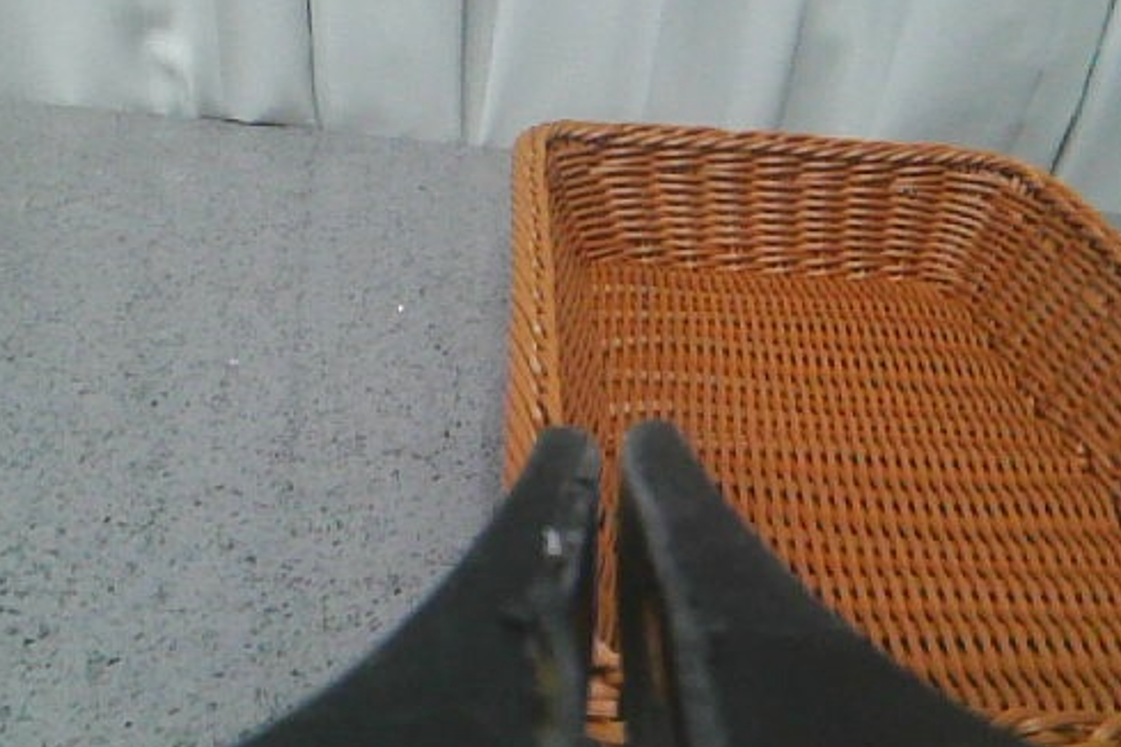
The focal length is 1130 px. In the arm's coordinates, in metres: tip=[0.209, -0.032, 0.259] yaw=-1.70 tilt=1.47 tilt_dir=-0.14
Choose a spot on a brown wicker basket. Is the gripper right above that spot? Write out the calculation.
Brown wicker basket: at (963, 409)
Spot straight below the gripper: below the image
Error right in the image ≈ 0.161 m
Error up in the image ≈ 0.261 m
Image right, in the arm's axes = (cos(yaw), sin(yaw)) = (cos(-1.70), sin(-1.70)) = (-0.129, -0.992)
Image up, in the arm's axes = (-sin(yaw), cos(yaw)) = (0.992, -0.129)
Move = error right × image right + error up × image up = 0.161 × (-0.129, -0.992) + 0.261 × (0.992, -0.129) = (0.238, -0.193) m
Goal = tip + move = (0.209, -0.032) + (0.238, -0.193) = (0.447, -0.225) m
Distance to move = √(0.238² + (-0.193)²) = 0.306 m
Lined up (within 0.02 m)? 0.306 ≥ 0.02, so no
